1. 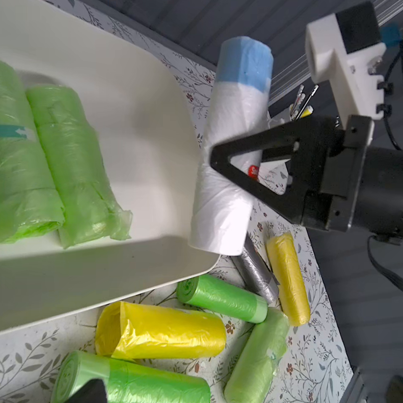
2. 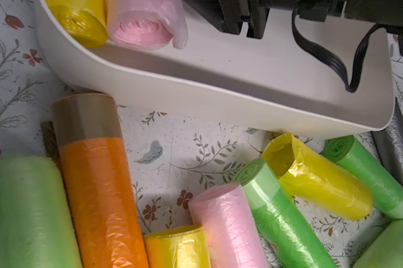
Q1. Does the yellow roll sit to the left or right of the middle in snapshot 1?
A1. Left

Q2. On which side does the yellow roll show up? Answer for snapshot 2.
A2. Right

